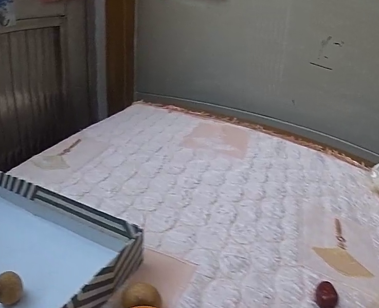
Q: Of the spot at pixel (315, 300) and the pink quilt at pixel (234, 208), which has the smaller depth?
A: spot at pixel (315, 300)
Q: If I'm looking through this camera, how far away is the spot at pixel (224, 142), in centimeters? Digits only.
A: 53.4
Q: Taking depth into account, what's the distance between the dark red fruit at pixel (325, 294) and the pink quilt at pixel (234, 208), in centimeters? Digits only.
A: 14.7
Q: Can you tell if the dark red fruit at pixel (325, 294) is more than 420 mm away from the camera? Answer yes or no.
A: no
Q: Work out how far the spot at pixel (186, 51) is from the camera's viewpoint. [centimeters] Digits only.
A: 78.8
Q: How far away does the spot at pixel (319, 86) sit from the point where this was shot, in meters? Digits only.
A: 0.702
